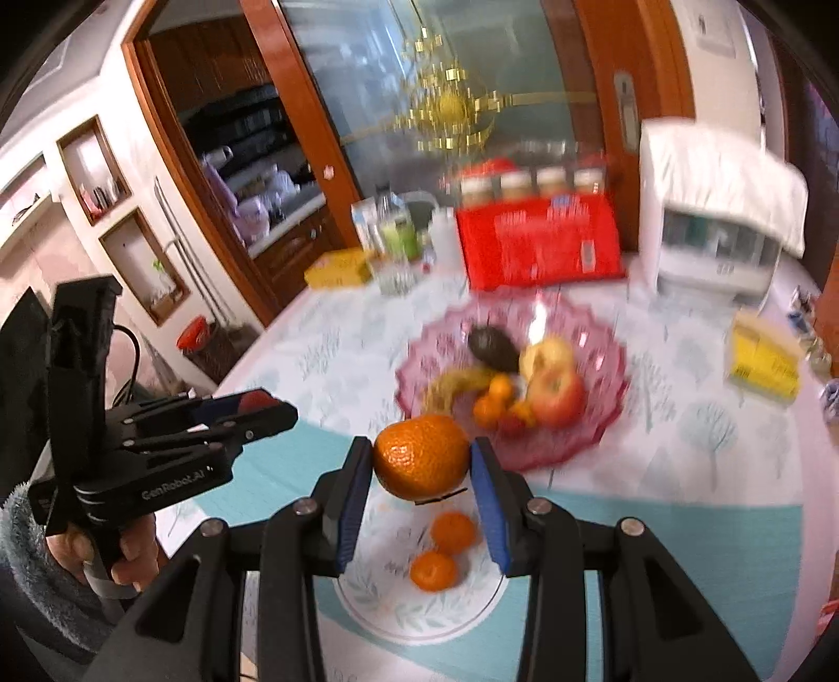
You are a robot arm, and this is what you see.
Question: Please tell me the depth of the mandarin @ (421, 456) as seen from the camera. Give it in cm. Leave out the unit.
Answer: 10.9

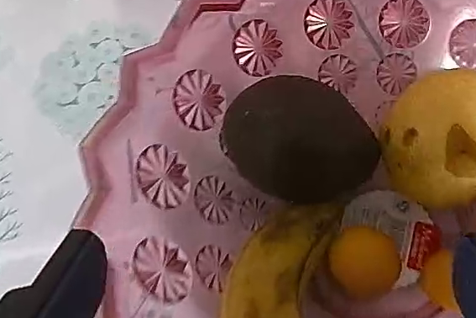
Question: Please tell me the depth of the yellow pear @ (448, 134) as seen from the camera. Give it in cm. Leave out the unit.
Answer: 22.9

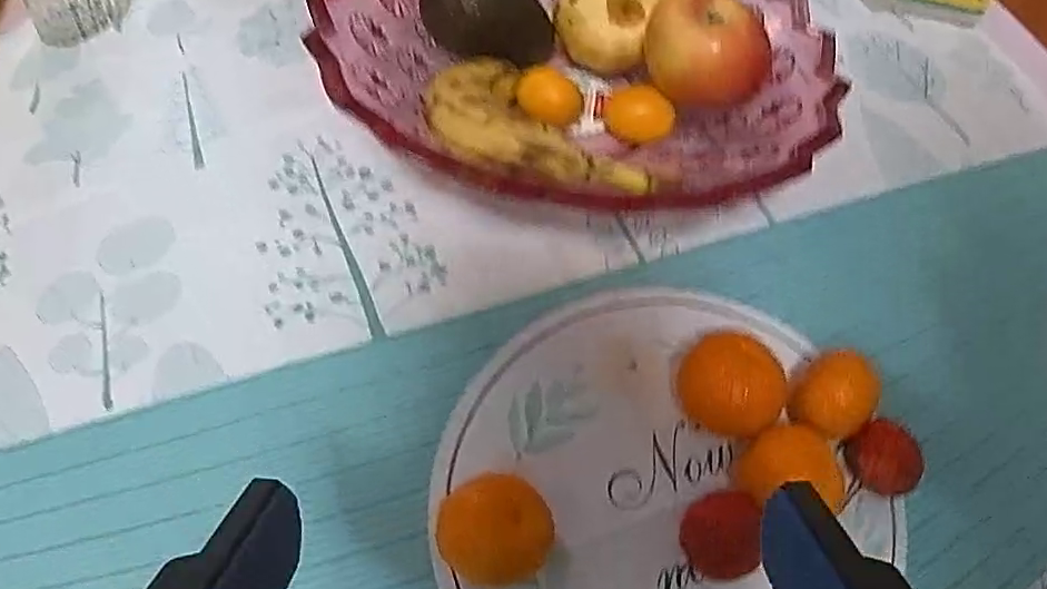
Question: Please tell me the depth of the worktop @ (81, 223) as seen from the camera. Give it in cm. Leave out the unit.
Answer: 31.2

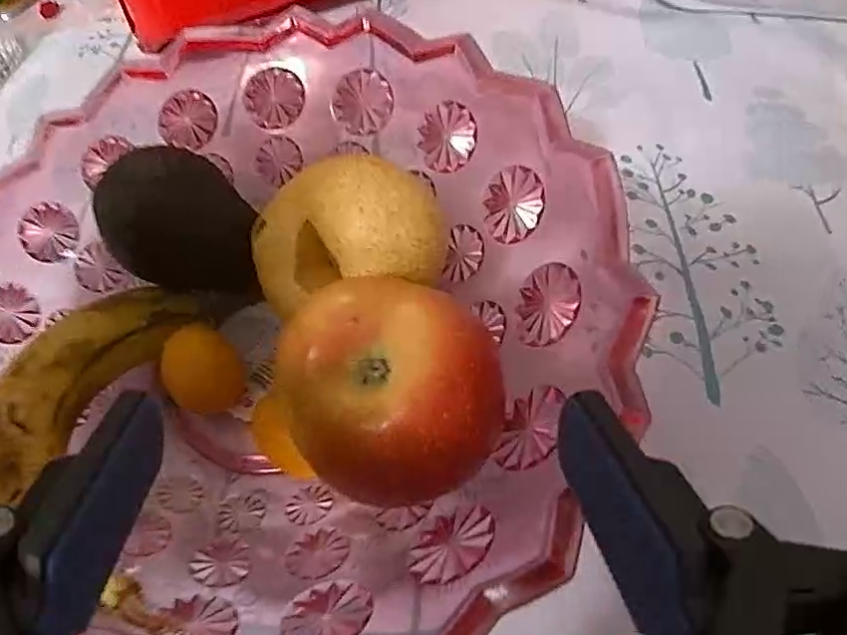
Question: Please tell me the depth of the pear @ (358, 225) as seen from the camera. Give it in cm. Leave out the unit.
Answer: 20.0

